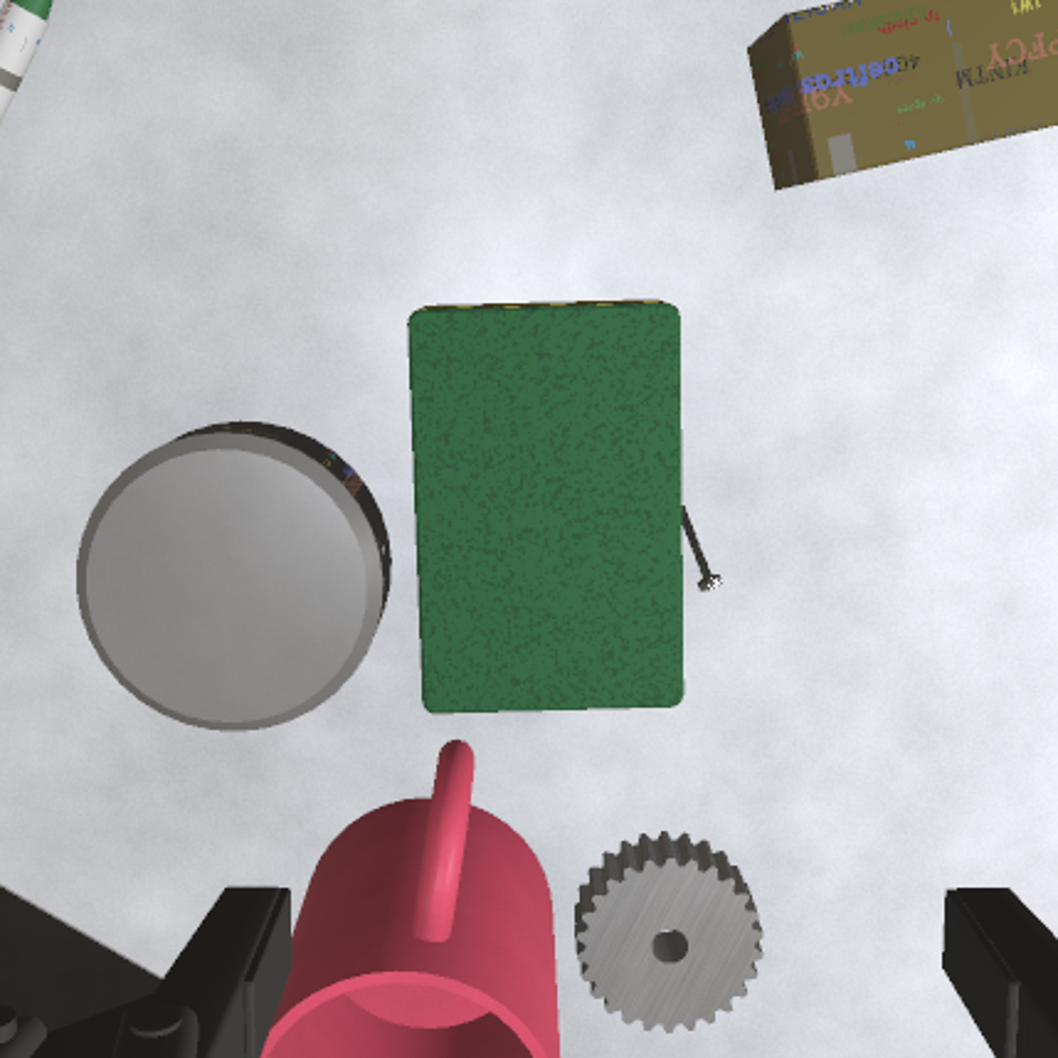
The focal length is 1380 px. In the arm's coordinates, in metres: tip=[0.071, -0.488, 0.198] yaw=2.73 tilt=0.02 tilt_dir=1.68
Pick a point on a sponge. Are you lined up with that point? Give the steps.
Sponge: pixel (548, 504)
Spot straight below the gripper: (561, 538)
Offset right in the image ≈ -0.003 m
Offset up in the image ≈ 0.010 m
Image right, in the arm's axes = (cos(yaw), sin(yaw)) = (cos(2.73), sin(2.73)) = (-0.916, 0.400)
Image up, in the arm's axes = (-sin(yaw), cos(yaw)) = (-0.400, -0.916)
Move = offset right · image right + offset up · image up = -0.003 · (-0.916, 0.400) + 0.010 · (-0.400, -0.916) = (-0.001, -0.010) m
Goal = tip + move = (0.071, -0.488) + (-0.001, -0.010) = (0.070, -0.498) m
Length of the move = √((-0.001)² + (-0.010)²) = 0.010 m
Lined up (within 0.02 m)? 0.010 < 0.02, so yes
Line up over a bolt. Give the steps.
Bolt: pixel (699, 556)
Spot straight below the gripper: (561, 538)
Offset right in the image ≈ 0.042 m
Offset up in the image ≈ -0.012 m
Image right, in the arm's axes = (cos(yaw), sin(yaw)) = (cos(2.73), sin(2.73)) = (-0.916, 0.400)
Image up, in the arm's axes = (-sin(yaw), cos(yaw)) = (-0.400, -0.916)
Move = offset right · image right + offset up · image up = 0.042 · (-0.916, 0.400) + (-0.012) · (-0.400, -0.916) = (-0.034, 0.028) m
Goal = tip + move = (0.071, -0.488) + (-0.034, 0.028) = (0.037, -0.460) m
Length of the move = √((-0.034)² + 0.028²) = 0.044 m
Lined up before the move (within 0.02 m)? 0.044 ≥ 0.02, so no
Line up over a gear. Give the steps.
Gear: pixel (674, 958)
Spot straight below the gripper: (561, 538)
Offset right in the image ≈ 0.035 m
Offset up in the image ≈ -0.133 m
Image right, in the arm's axes = (cos(yaw), sin(yaw)) = (cos(2.73), sin(2.73)) = (-0.916, 0.400)
Image up, in the arm's axes = (-sin(yaw), cos(yaw)) = (-0.400, -0.916)
Move = offset right · image right + offset up · image up = 0.035 · (-0.916, 0.400) + (-0.133) · (-0.400, -0.916) = (0.021, 0.136) m
Goal = tip + move = (0.071, -0.488) + (0.021, 0.136) = (0.092, -0.352) m
Length of the move = √(0.021² + 0.136²) = 0.138 m
Lined up before the move (within 0.02 m)? 0.138 ≥ 0.02, so no
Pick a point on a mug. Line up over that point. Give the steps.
Mug: pixel (425, 943)
Spot straight below the gripper: (561, 538)
Offset right in the image ≈ -0.034 m
Offset up in the image ≈ -0.089 m
Image right, in the arm's axes = (cos(yaw), sin(yaw)) = (cos(2.73), sin(2.73)) = (-0.916, 0.400)
Image up, in the arm's axes = (-sin(yaw), cos(yaw)) = (-0.400, -0.916)
Move = offset right · image right + offset up · image up = -0.034 · (-0.916, 0.400) + (-0.089) · (-0.400, -0.916) = (0.067, 0.068) m
Goal = tip + move = (0.071, -0.488) + (0.067, 0.068) = (0.138, -0.420) m
Length of the move = √(0.067² + 0.068²) = 0.095 m
Lined up before the move (within 0.02 m)? 0.095 ≥ 0.02, so no
